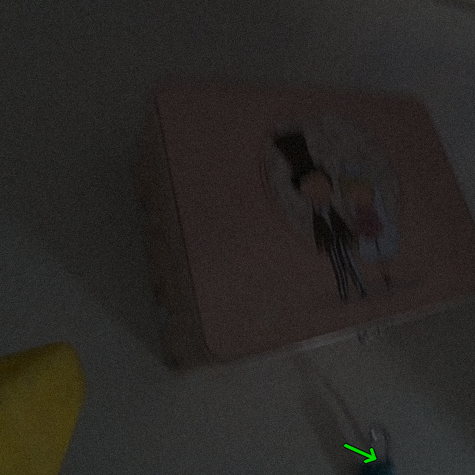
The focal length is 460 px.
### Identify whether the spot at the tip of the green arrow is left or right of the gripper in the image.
Right.

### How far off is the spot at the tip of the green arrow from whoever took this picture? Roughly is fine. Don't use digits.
Thirty-four centimetres.

